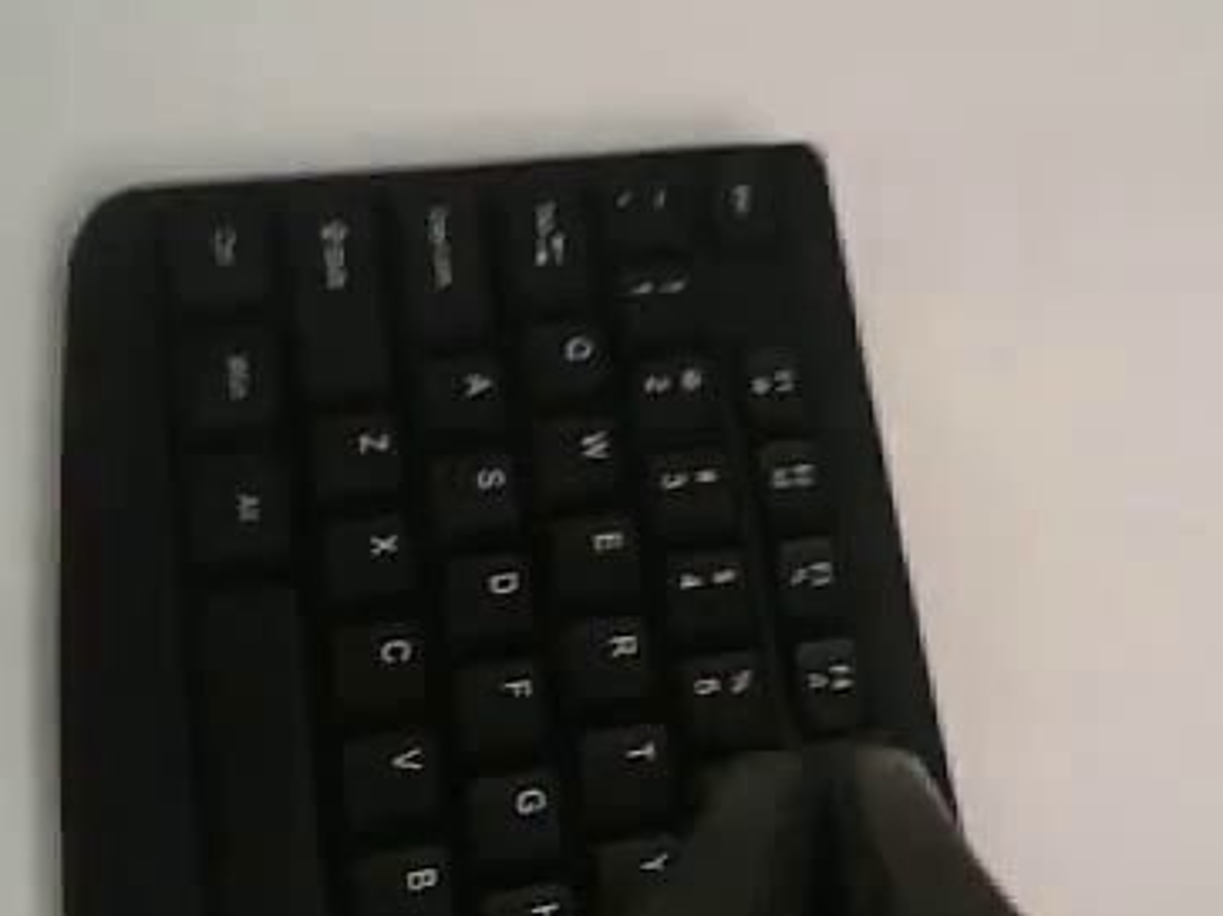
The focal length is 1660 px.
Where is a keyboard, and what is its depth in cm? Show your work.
Location: (476, 496)
Opposite edges: (61, 749), (928, 688)
Size in pixels = √((928 − 61)² + (749 − 688)²) = 869 px
True size ≈ 14.7 cm
Depth = focal length × true size ÷ size in pixels = 1660 × 14.7 ÷ 869 = 28.1 cm
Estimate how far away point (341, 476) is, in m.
0.29
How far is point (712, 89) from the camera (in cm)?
34.7
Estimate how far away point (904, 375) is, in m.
0.34
